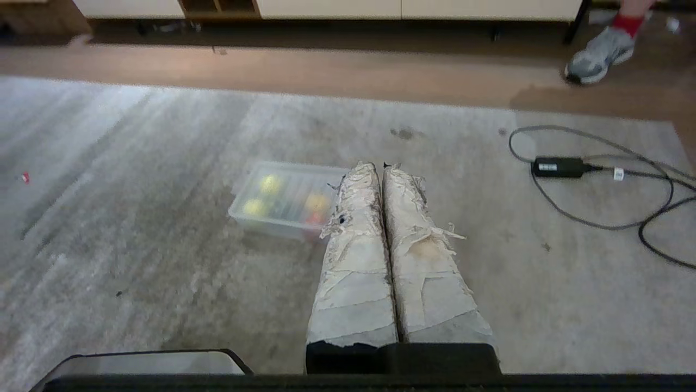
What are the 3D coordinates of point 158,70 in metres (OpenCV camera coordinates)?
(-0.812, -0.541, 1.489)

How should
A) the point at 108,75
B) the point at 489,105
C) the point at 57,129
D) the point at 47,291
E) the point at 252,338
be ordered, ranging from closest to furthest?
the point at 252,338, the point at 47,291, the point at 489,105, the point at 57,129, the point at 108,75

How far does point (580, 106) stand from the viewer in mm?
1056

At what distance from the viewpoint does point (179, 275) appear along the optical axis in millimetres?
833

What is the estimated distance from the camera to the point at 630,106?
1.03 metres

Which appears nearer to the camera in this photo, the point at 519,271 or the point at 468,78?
the point at 519,271

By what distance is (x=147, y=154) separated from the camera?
44.48 inches

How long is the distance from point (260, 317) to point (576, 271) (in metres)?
0.68

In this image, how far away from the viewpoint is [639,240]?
2.501ft

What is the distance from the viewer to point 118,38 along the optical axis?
68.51 inches

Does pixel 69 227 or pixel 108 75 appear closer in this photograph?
pixel 69 227

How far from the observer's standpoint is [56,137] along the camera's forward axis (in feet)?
4.11

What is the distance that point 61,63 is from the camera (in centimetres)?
163.8

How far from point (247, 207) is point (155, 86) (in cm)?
88.1

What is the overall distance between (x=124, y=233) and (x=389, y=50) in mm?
1111

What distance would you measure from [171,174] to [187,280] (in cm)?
38.7

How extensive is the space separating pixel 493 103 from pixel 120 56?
5.414 ft

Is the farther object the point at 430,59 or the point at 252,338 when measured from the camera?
the point at 430,59

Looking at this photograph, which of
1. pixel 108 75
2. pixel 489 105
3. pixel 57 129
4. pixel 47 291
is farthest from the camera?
pixel 108 75

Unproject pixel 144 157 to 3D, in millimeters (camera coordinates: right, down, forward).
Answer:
(-658, -128, 1124)

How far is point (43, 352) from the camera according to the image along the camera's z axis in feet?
2.46

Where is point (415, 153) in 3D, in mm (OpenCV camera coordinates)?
(193, -123, 1001)

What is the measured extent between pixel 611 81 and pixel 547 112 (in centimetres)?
27.8
